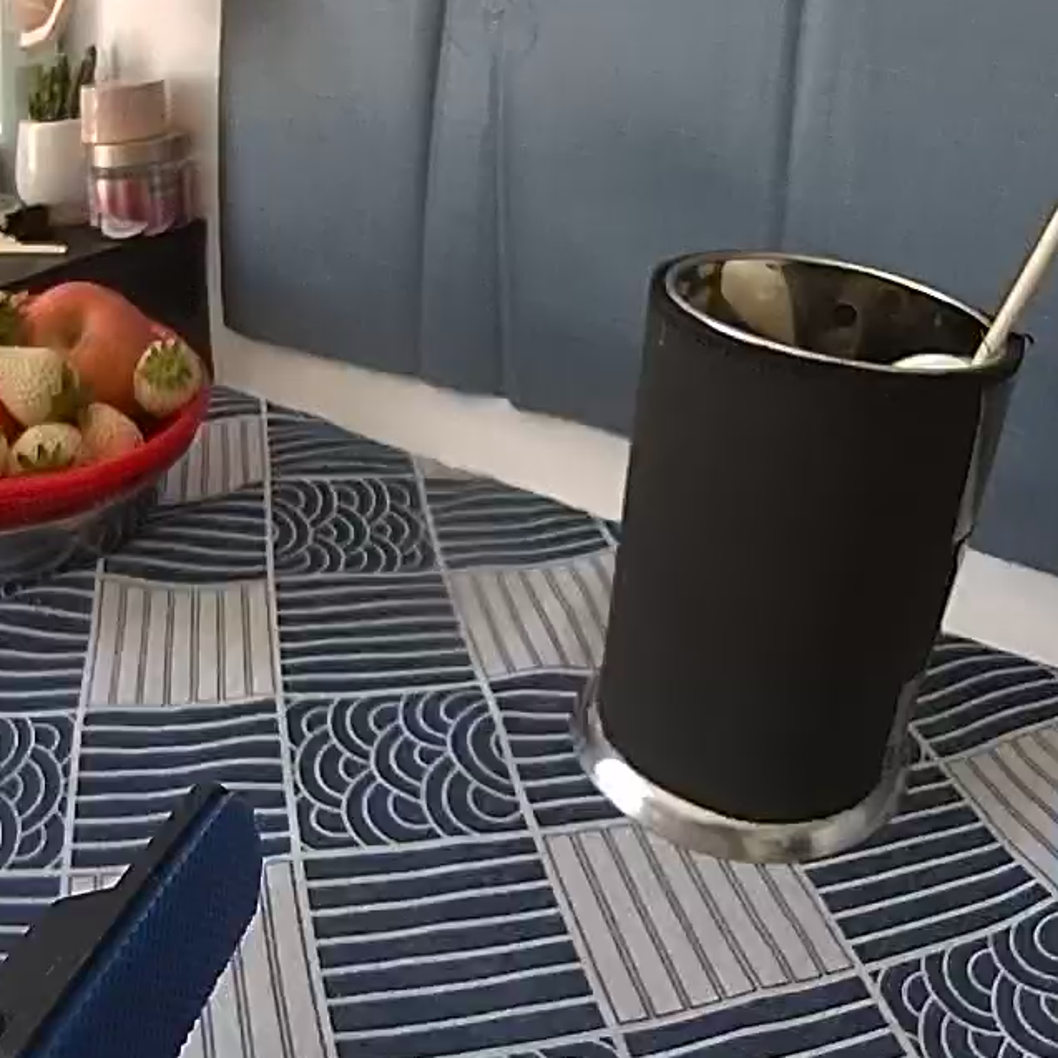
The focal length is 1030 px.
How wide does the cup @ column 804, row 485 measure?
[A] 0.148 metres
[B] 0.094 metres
[B]
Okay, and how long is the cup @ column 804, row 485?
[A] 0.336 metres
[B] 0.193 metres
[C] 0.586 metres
[B]
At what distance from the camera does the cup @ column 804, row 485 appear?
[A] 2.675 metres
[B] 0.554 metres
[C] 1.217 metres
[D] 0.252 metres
[D]
